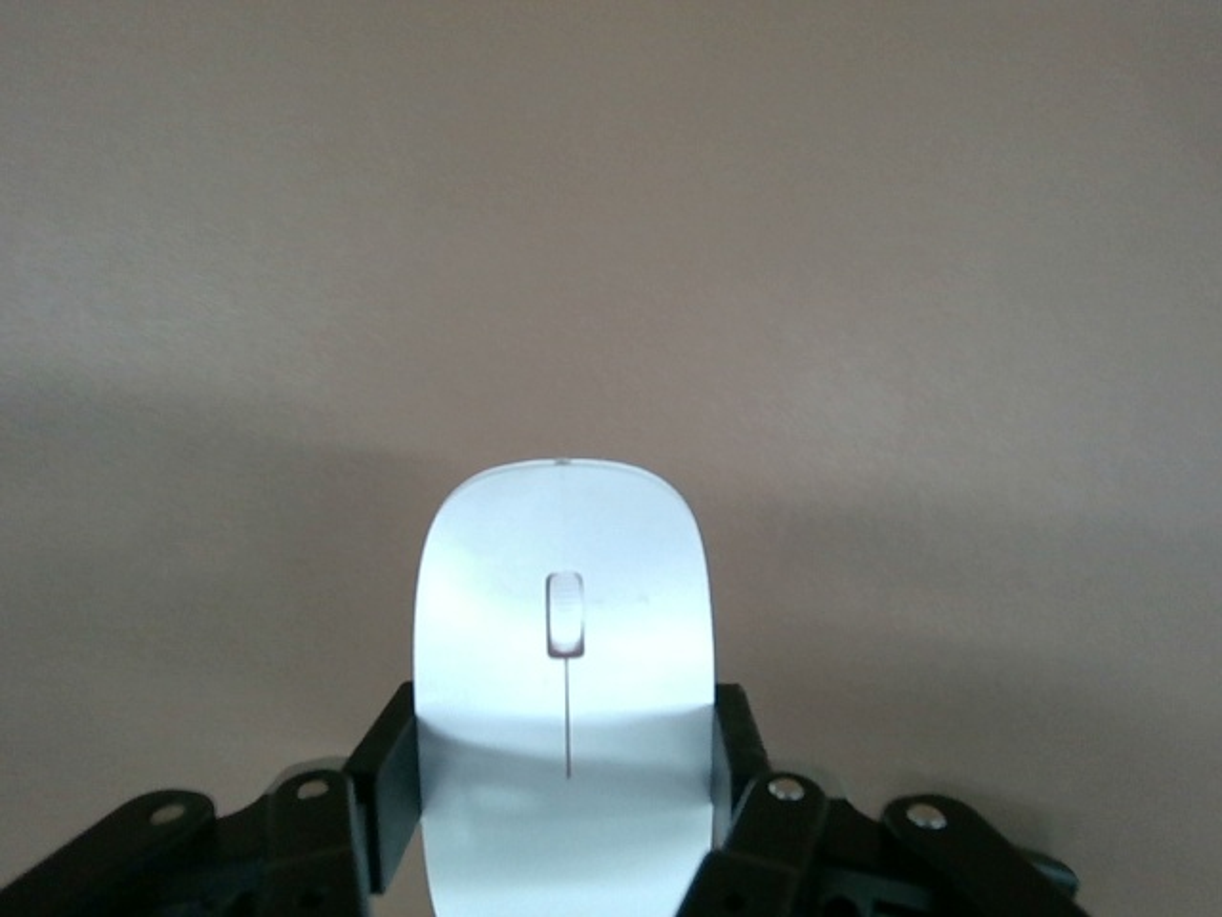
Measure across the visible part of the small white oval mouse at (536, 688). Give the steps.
Physical span ~ 5.5 cm
Opposite edges: (415, 688), (713, 688)
Apparent span = 713 - 415 = 298 px
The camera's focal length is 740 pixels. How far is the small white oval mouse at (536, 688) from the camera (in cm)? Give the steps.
Distance = focal length * physical span / apparent span = 740 * 5.5 / 298 = 13.7 cm
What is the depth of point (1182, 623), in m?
0.319
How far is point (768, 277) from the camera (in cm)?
29.2
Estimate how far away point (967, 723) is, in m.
0.311
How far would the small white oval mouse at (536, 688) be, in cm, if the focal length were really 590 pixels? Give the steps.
Distance = focal length * physical span / apparent span = 590 * 5.5 / 298 = 10.9 cm
